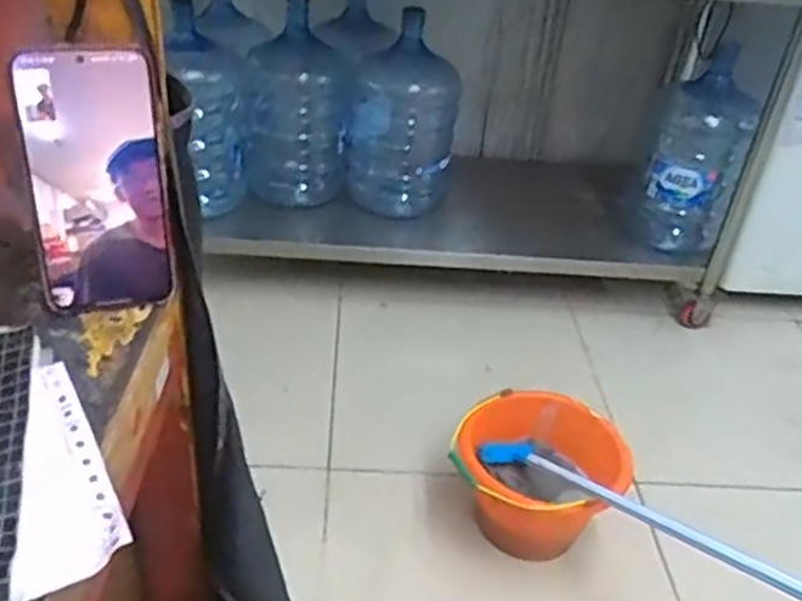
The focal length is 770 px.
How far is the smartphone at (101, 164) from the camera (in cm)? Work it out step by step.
Edges: (75, 47), (113, 307)
Real span parallel to the image plane ≈ 16.0 cm
Span in the image = √((113 - 75)² + (307 - 47)²) = 263 px
Depth = focal length · real span / span in the image = 770 · 16.0 / 263 = 46.8 cm
